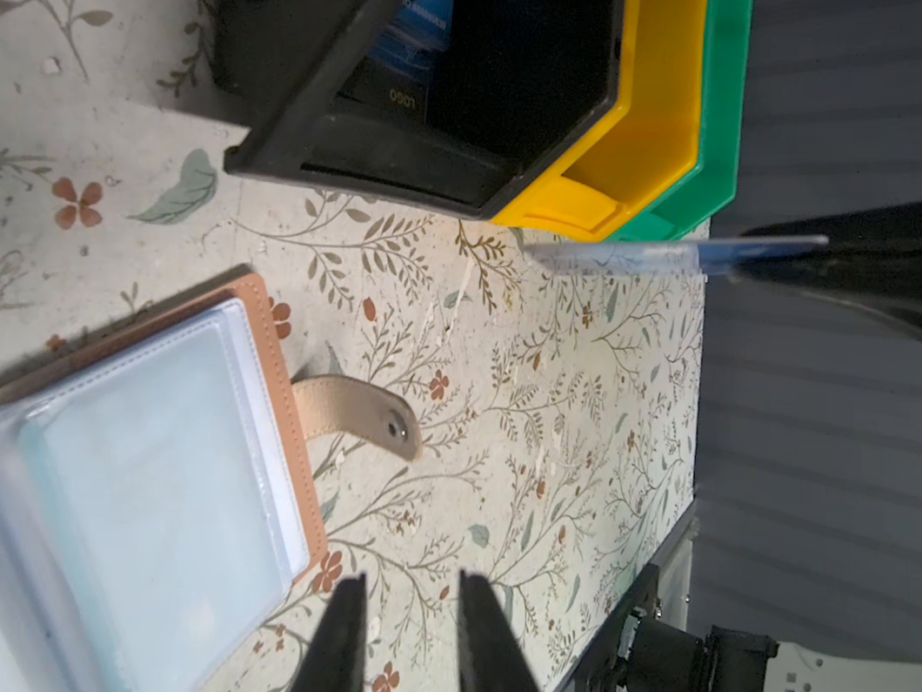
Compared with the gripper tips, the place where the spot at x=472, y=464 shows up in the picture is higher.
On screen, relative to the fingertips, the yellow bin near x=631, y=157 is higher.
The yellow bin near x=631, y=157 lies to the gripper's right.
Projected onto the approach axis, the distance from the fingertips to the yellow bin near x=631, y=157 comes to 246 millimeters.
